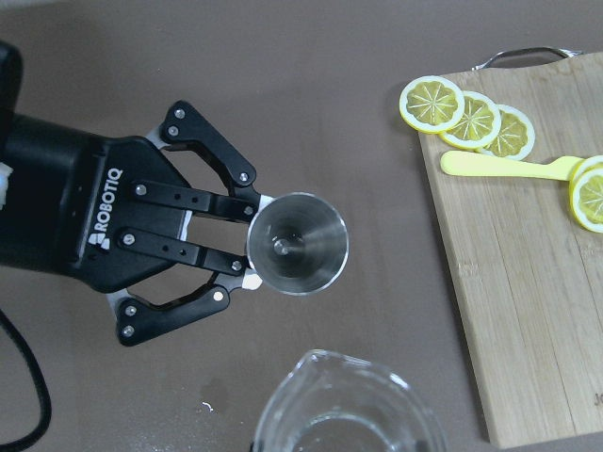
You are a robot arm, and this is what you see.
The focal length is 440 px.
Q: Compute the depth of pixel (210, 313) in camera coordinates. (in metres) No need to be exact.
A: 0.23 m
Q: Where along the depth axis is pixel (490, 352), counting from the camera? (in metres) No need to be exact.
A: 0.36 m
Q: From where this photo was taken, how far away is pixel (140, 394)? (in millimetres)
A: 369 mm
